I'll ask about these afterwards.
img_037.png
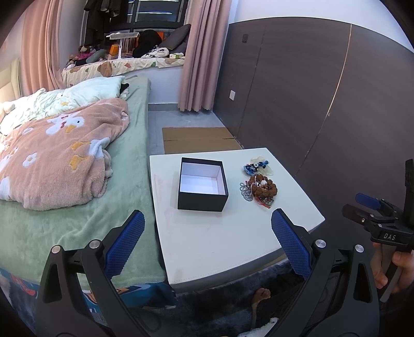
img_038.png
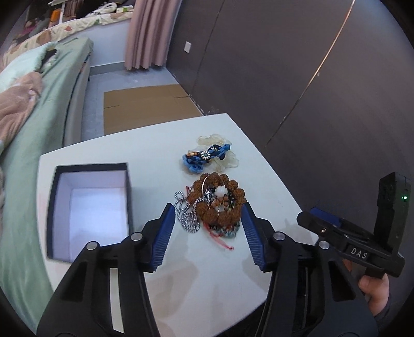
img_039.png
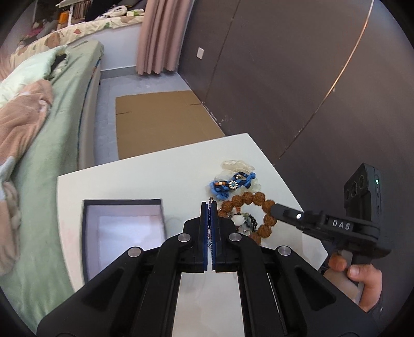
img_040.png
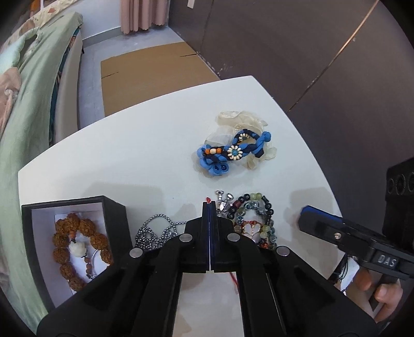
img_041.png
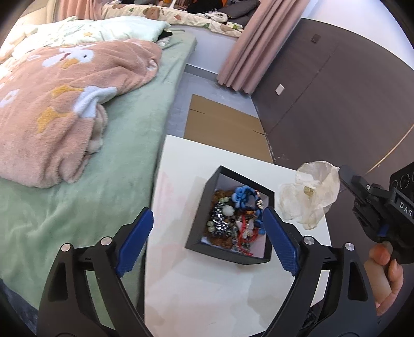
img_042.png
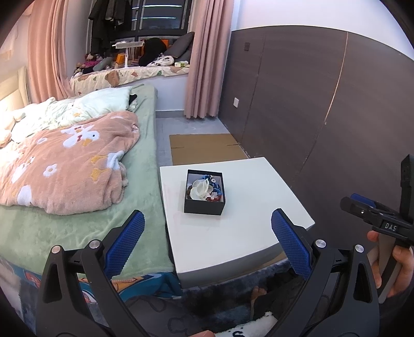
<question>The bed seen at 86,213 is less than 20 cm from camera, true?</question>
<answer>no</answer>
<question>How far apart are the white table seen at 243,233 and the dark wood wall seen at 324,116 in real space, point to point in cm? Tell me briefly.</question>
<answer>About 74.0 cm.</answer>
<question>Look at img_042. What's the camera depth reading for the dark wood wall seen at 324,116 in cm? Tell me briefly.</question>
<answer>Depth: 65.6 cm.</answer>
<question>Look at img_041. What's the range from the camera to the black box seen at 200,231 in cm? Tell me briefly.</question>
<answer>About 17.2 cm from the camera.</answer>
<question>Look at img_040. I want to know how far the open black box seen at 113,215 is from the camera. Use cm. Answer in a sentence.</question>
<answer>The open black box seen at 113,215 sits about 10.3 cm away.</answer>
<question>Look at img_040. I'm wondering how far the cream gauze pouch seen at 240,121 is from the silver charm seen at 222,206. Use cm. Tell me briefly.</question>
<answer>Estimated: 9.9 cm.</answer>
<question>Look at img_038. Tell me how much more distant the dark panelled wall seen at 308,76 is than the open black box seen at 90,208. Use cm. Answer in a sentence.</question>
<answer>My estimate is 27.7 cm.</answer>
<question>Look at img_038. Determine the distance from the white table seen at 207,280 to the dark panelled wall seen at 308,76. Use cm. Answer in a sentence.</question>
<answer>That's roughly 69.0 cm.</answer>
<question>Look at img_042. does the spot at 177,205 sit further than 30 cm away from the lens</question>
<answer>yes</answer>
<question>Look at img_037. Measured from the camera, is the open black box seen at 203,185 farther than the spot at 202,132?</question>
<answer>no</answer>
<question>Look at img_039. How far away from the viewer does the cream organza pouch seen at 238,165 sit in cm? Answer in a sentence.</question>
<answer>It's roughly 29.0 cm from the lens.</answer>
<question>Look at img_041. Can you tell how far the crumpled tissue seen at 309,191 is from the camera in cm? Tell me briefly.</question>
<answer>Depth: 17.0 cm.</answer>
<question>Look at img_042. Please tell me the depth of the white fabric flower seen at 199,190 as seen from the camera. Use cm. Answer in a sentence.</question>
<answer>The depth is 44.6 cm.</answer>
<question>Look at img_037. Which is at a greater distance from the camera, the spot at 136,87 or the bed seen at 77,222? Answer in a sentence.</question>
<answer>The spot at 136,87 is further away.</answer>
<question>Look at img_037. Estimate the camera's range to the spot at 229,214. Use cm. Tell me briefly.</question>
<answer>Estimated at 35.8 cm.</answer>
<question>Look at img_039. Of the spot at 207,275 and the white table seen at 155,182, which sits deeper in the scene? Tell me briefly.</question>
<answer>The white table seen at 155,182.</answer>
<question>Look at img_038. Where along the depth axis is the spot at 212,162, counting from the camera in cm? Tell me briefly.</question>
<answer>Approximately 28.8 cm.</answer>
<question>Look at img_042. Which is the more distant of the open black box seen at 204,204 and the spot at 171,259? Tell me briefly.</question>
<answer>The open black box seen at 204,204, by depth.</answer>
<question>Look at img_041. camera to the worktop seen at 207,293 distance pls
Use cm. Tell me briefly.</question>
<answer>Estimated at 16.9 cm.</answer>
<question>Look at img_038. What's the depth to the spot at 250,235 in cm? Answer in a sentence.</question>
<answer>Its depth is about 9.1 cm.</answer>
